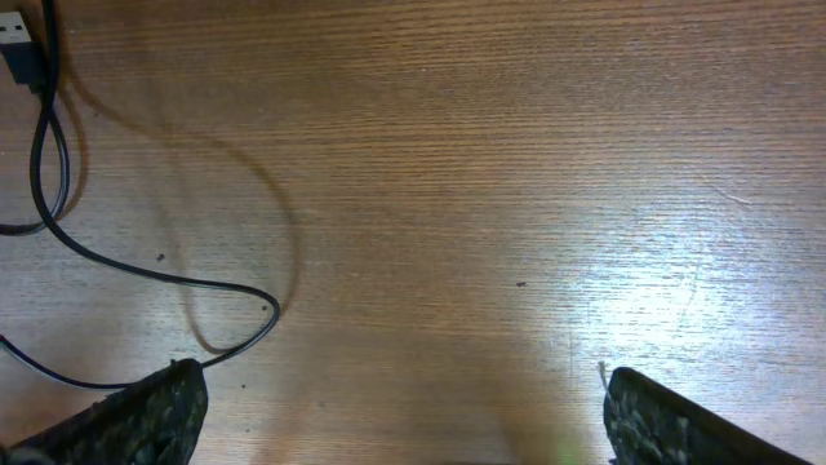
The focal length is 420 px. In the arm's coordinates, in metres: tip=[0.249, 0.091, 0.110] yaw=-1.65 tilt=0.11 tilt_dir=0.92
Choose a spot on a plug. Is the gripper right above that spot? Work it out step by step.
Plug: at (21, 51)
Spot straight below the gripper: (433, 213)
Gap right in the picture ≈ -0.193 m
Gap up in the picture ≈ 0.075 m
Picture right, in the arm's axes = (cos(yaw), sin(yaw)) = (cos(-1.65), sin(-1.65)) = (-0.079, -0.997)
Picture up, in the arm's axes = (-sin(yaw), cos(yaw)) = (0.997, -0.079)
Move = gap right × picture right + gap up × picture up = -0.193 × (-0.079, -0.997) + 0.075 × (0.997, -0.079) = (0.090, 0.186) m
New position = tip + move = (0.249, 0.091) + (0.090, 0.186) = (0.339, 0.277) m
Length of the move = √(0.090² + 0.186²) = 0.207 m
Lined up (within 0.02 m)? 0.207 ≥ 0.02, so no
